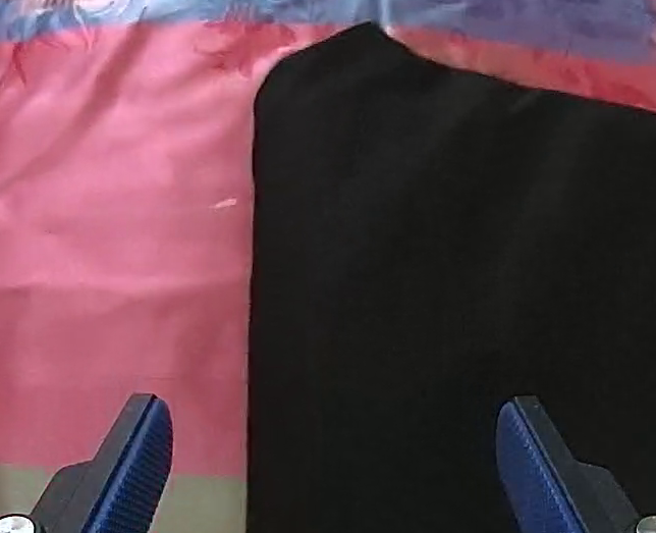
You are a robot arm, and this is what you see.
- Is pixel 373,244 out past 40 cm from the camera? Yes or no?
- no
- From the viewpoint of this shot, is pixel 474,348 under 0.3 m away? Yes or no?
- yes
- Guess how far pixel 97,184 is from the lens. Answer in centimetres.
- 27.0 cm
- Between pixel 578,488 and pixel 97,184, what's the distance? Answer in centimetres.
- 24.4 cm
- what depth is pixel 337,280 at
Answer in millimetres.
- 206 mm
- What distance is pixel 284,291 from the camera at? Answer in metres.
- 0.206 m
